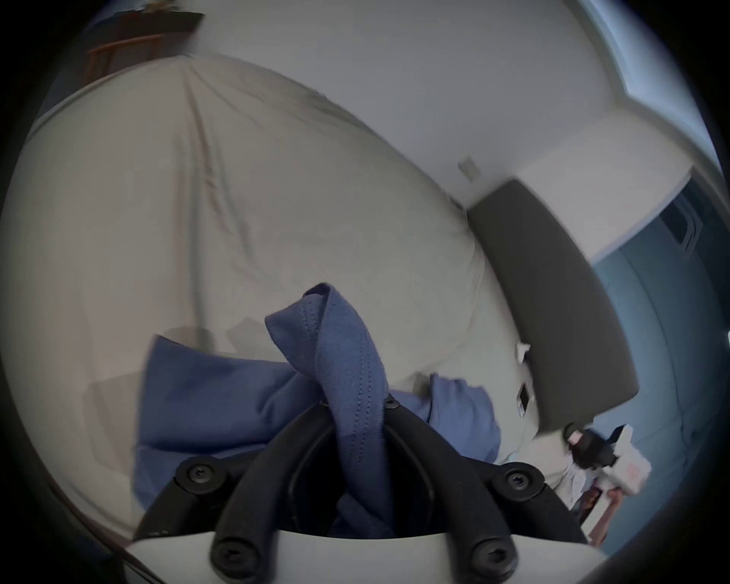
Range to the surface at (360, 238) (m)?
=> Depth: 0.370 m.
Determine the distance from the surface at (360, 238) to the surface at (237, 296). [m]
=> I get 0.239 m.
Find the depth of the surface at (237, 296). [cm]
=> Its depth is about 18.5 cm.
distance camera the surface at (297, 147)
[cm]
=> The surface at (297, 147) sits about 39.4 cm away.
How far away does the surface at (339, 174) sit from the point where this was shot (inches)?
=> That's 17.7 in.
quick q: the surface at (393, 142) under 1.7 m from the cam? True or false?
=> True
